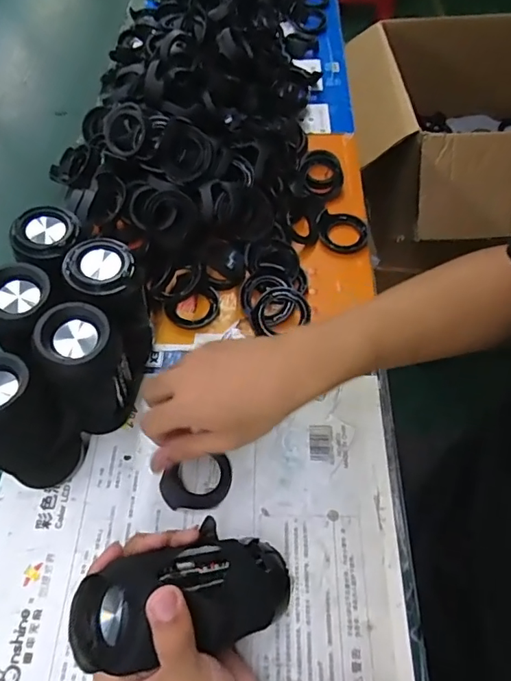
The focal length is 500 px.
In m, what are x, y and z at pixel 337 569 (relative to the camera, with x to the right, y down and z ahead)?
(0.071, 0.198, 0.444)

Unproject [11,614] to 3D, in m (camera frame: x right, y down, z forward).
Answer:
(-0.202, 0.227, 0.431)

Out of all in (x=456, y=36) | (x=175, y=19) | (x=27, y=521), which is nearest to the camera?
(x=27, y=521)

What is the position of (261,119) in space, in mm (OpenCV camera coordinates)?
(9, -311, 690)

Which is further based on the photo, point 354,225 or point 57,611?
point 354,225

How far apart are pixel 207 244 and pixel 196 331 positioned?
0.368 ft

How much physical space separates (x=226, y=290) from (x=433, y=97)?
2.971 ft

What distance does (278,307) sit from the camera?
0.588 metres

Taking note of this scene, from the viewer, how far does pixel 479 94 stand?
1172 millimetres

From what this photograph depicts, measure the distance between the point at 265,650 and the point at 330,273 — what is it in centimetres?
39.7

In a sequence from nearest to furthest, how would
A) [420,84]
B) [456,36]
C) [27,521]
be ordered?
[27,521], [456,36], [420,84]

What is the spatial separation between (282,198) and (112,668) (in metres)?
0.503

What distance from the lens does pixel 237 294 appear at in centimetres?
59.6

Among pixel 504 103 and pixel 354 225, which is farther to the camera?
pixel 504 103

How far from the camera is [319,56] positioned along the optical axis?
0.853 m

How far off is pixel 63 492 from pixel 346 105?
68.2 centimetres

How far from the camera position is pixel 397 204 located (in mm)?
975

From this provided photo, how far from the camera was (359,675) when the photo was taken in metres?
0.403

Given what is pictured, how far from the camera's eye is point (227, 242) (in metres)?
0.602

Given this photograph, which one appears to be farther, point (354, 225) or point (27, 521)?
point (354, 225)

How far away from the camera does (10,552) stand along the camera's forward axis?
45.6cm

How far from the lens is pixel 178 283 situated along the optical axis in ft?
1.937

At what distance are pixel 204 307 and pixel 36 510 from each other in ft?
0.865
